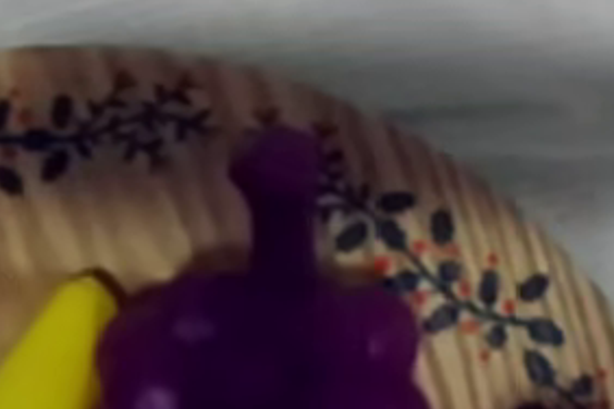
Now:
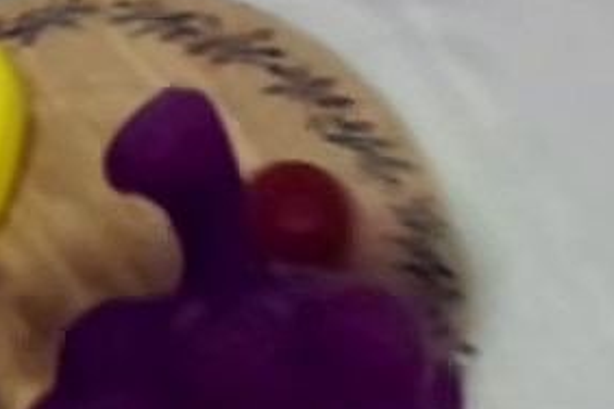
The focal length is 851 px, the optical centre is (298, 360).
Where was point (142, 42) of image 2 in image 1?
hidden
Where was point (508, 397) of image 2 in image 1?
out of view
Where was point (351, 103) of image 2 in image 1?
out of view
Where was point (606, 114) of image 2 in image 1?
out of view
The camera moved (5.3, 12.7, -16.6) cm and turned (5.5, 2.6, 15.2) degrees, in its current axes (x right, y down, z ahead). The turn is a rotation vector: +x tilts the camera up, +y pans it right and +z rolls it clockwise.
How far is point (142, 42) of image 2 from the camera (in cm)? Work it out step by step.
Same point in image 1: hidden, so can't triangulate
Depth by eye ≈ 33.4 cm
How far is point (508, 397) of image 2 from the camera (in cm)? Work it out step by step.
Same point in image 1: out of view, so can't triangulate
Depth by eye ≈ 33.9 cm
